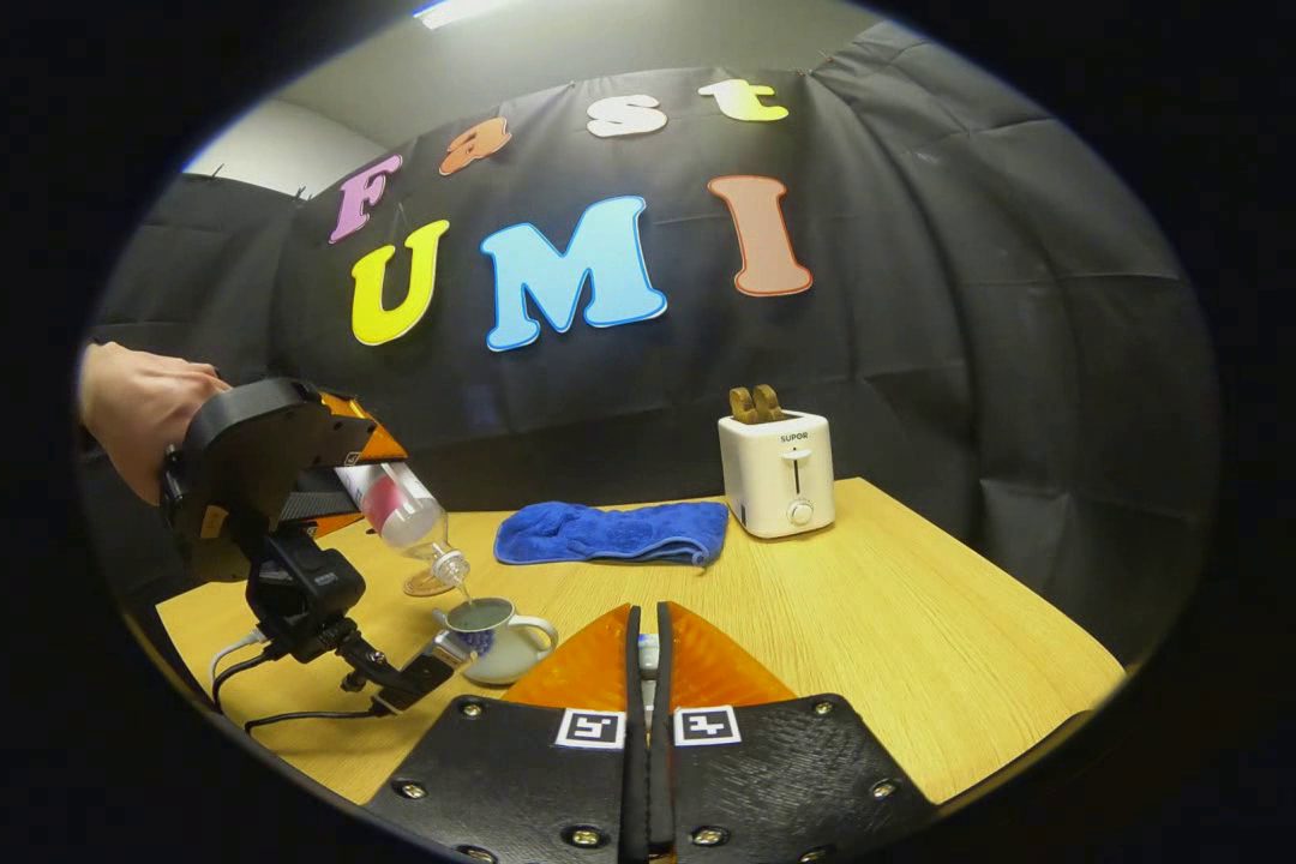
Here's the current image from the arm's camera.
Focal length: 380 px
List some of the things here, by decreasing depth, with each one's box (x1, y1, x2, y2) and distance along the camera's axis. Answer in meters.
yellow letter U: [352, 220, 449, 346], 0.672 m
blue letter M: [480, 196, 667, 352], 0.614 m
brown letter I: [708, 175, 812, 295], 0.590 m
blue towel: [494, 502, 728, 566], 0.536 m
white toaster: [718, 410, 834, 538], 0.425 m
white ceramic mug: [433, 598, 559, 686], 0.222 m

